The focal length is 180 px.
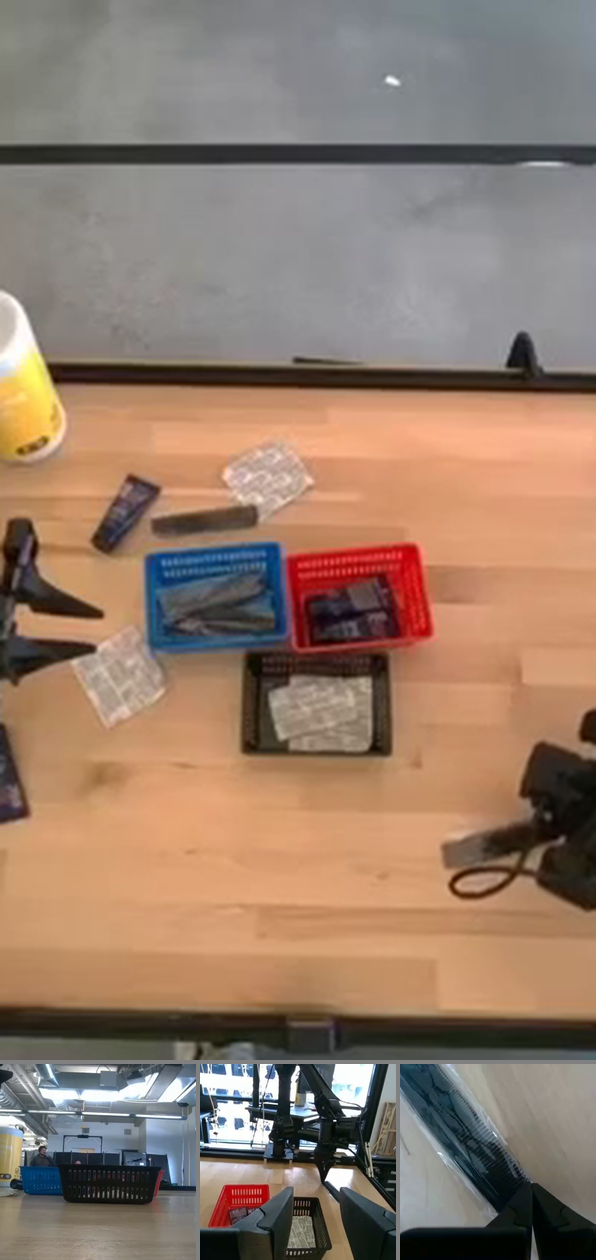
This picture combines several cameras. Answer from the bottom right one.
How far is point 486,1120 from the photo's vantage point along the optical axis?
0.100m

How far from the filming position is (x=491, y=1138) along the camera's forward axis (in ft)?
0.331

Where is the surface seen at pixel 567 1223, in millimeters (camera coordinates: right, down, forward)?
(24, 21, 60)

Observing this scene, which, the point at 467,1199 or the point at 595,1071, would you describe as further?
the point at 467,1199

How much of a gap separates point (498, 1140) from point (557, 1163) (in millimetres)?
36

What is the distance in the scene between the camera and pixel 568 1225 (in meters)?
0.058

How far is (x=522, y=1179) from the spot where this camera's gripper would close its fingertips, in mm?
13

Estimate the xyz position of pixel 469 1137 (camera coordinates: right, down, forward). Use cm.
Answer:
(-1.6, -1.4, 10.3)

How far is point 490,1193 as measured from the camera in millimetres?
105

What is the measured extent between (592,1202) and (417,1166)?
10.6 cm

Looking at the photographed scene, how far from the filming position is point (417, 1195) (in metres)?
0.114

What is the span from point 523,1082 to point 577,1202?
7.4 centimetres

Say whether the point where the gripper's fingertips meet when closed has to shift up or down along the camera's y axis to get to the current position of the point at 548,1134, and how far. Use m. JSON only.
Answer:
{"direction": "up", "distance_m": 0.034}

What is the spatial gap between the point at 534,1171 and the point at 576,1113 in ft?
0.128

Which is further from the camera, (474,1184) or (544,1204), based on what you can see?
(474,1184)

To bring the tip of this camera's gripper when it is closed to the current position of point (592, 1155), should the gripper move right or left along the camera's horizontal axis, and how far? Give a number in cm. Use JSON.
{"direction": "right", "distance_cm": 3.1}

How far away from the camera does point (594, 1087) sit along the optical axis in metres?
0.088

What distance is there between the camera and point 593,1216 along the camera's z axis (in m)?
0.097

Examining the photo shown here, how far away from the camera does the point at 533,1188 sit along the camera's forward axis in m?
0.095

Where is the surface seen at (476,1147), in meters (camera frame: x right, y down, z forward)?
(-0.012, -0.008, 0.103)

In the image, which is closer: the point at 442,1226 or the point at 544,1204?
the point at 544,1204

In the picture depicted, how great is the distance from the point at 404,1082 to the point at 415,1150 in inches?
1.53

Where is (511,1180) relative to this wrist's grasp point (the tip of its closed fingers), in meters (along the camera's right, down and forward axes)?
(-0.013, -0.007, -0.006)

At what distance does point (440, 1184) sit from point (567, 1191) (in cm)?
7.5

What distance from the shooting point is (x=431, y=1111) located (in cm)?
10.4
